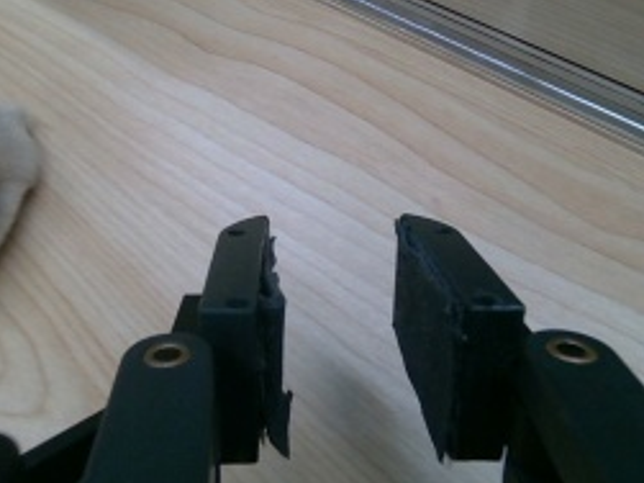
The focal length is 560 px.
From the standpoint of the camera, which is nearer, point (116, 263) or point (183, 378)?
point (183, 378)

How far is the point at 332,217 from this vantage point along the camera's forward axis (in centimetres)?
15.0

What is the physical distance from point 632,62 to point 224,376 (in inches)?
6.84

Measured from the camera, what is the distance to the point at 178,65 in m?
0.182

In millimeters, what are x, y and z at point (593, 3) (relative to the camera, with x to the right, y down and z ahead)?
(95, -84, 199)

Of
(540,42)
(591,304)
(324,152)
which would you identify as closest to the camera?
(591,304)

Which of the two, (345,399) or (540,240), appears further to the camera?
(540,240)

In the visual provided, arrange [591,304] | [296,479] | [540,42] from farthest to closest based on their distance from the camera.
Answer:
1. [540,42]
2. [591,304]
3. [296,479]

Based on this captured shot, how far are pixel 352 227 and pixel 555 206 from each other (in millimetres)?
55

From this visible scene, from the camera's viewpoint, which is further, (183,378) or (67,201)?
(67,201)

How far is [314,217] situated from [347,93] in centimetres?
4.8

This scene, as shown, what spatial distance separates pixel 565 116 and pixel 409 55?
0.053 metres

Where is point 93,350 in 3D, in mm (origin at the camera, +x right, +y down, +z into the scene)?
(-54, 26, 129)

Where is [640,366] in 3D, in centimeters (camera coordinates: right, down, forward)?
(7.1, 2.8, 13.0)

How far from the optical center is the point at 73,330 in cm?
13.2

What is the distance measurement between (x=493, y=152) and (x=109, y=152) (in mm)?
113

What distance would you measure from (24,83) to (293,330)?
0.126 m

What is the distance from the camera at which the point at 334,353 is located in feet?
0.426

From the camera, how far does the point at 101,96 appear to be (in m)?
0.175

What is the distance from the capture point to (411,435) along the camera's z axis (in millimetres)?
120

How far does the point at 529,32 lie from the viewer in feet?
0.624

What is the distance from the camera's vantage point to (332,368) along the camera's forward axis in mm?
128

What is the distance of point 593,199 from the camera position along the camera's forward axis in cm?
15.4
